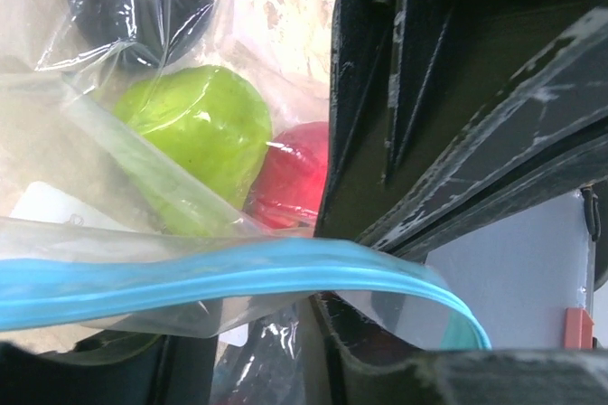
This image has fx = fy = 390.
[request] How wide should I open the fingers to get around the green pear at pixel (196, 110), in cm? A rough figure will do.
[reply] 6
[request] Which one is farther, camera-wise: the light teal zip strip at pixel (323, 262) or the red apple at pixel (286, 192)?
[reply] red apple
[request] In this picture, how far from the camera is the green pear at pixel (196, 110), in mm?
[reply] 162
